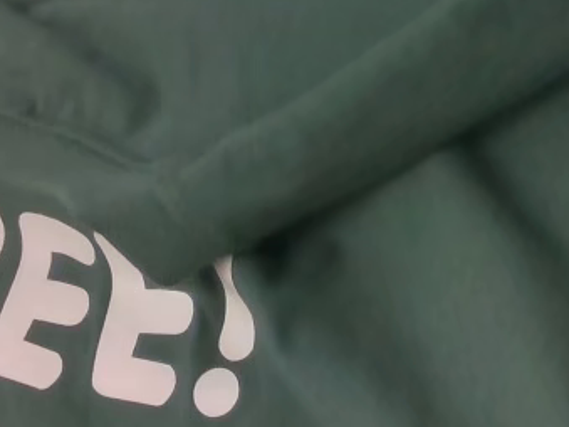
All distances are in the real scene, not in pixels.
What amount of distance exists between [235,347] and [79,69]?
0.121 meters

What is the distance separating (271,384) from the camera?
0.267 m

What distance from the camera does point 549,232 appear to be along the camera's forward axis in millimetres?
234

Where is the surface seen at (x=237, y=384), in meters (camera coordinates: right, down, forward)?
(-0.012, 0.046, 0.273)

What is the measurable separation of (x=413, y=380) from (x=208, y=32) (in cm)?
13.5

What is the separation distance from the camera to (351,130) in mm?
258

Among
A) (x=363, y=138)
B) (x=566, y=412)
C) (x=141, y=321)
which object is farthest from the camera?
(x=141, y=321)

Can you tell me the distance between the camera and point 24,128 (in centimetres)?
35.3

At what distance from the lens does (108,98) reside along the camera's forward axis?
336 mm

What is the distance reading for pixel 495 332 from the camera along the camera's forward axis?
0.233 metres

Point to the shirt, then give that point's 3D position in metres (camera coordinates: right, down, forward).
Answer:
(511, 337), at (0.052, 0.028, 0.230)

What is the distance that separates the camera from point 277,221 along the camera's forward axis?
0.898 ft

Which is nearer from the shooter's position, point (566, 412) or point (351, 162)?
point (566, 412)

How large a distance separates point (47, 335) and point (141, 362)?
0.038m

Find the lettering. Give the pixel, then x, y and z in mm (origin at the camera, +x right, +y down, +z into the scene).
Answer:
[42, 310], at (-73, 30, 320)

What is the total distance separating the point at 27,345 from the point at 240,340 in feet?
0.254

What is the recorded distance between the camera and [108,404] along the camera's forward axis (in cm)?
29.4

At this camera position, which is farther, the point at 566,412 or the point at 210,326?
the point at 210,326

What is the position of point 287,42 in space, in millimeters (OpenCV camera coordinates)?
(1, -50, 303)
